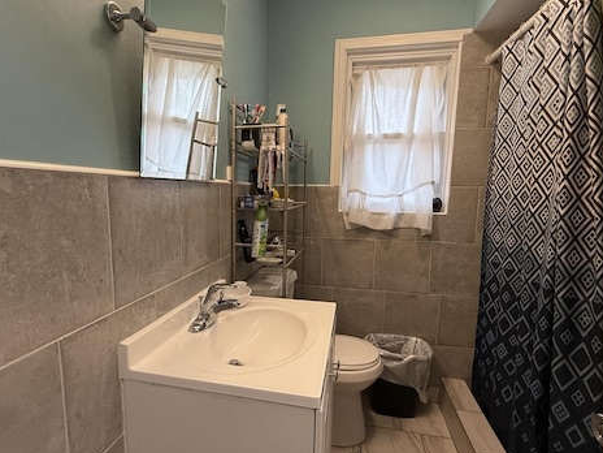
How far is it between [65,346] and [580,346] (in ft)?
5.01

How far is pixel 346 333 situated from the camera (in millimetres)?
2172

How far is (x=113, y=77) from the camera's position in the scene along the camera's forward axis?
771mm

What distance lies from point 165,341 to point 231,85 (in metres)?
1.12

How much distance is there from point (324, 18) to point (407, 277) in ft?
5.28

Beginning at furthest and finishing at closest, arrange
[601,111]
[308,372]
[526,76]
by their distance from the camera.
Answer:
[526,76] > [601,111] > [308,372]

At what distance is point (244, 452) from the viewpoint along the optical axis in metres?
0.74

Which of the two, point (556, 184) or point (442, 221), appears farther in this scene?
point (442, 221)

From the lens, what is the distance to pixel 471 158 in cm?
197

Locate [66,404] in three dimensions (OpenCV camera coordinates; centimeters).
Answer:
(-48, 36, 63)

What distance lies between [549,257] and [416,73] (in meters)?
1.25

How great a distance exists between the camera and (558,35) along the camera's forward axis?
1304 mm

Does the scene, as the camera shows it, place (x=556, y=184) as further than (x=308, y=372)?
Yes

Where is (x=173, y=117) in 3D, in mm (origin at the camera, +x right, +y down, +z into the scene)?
(-382, -318, 976)

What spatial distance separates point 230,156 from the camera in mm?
1506

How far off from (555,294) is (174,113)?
1.42m

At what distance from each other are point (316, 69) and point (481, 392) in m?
2.06

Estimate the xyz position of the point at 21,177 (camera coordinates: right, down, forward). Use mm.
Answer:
(-474, -82, 536)

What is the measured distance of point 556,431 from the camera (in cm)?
123

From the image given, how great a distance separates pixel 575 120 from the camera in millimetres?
1208

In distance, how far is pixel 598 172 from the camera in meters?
1.17

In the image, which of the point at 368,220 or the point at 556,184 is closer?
the point at 556,184

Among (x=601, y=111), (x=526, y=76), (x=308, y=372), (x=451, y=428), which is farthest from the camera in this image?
(x=451, y=428)
